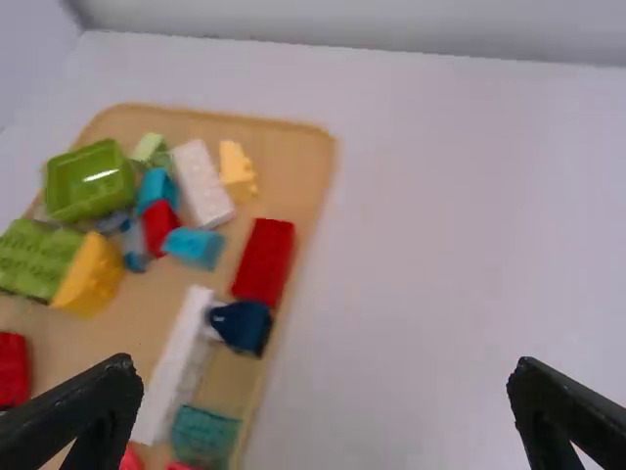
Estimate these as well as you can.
Q1. Could you estimate how far the small yellow brick @ x=238, y=169 is from the camera? Answer in cm. Answer in a sentence.
A1. From the viewpoint of this photo, the small yellow brick @ x=238, y=169 is 31.3 cm away.

Q2. distance camera the red brick @ x=264, y=260
Answer in cm. Answer in a sentence.
A2. From where the picture was taken, the red brick @ x=264, y=260 is about 27.8 cm away.

Q3. How far away from the viewer does the spot at pixel x=413, y=160 sit? Answer in cm. Answer in a sentence.
A3. Looking through the camera, the spot at pixel x=413, y=160 is about 33.5 cm away.

